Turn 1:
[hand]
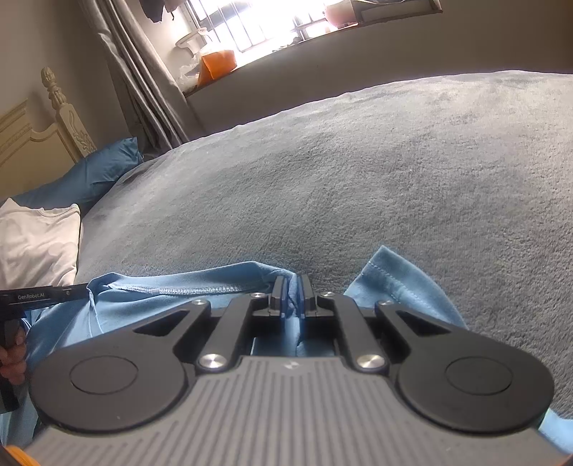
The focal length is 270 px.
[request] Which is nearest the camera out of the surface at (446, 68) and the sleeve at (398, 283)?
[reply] sleeve at (398, 283)
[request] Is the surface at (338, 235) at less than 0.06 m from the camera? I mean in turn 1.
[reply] Nope
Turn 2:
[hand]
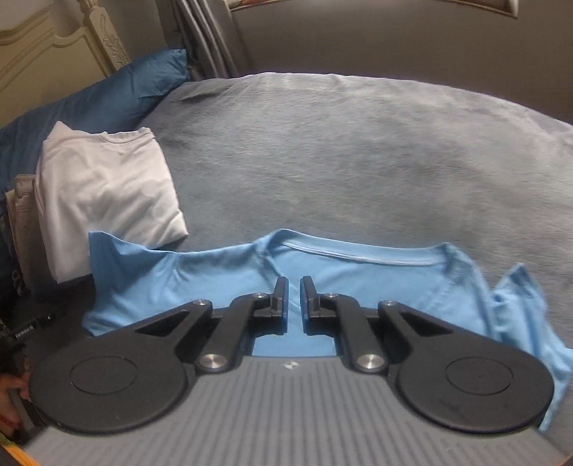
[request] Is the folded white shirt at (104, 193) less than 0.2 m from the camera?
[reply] Nope
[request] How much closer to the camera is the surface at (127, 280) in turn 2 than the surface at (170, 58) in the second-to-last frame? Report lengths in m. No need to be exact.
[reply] 1.20
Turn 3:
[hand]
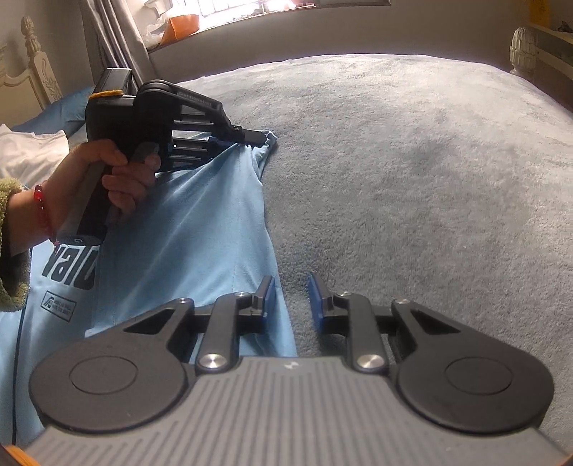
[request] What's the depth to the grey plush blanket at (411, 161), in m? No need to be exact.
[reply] 0.20
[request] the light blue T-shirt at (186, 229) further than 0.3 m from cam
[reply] Nope
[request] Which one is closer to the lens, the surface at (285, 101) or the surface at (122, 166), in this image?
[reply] surface at (122, 166)
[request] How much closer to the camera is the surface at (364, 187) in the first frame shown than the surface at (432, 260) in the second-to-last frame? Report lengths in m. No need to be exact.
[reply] 0.08
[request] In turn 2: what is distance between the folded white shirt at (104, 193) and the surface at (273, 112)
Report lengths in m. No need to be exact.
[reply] 0.35
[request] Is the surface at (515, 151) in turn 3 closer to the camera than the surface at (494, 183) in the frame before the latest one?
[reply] Yep
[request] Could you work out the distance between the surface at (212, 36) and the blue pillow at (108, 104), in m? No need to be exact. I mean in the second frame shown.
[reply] 0.77
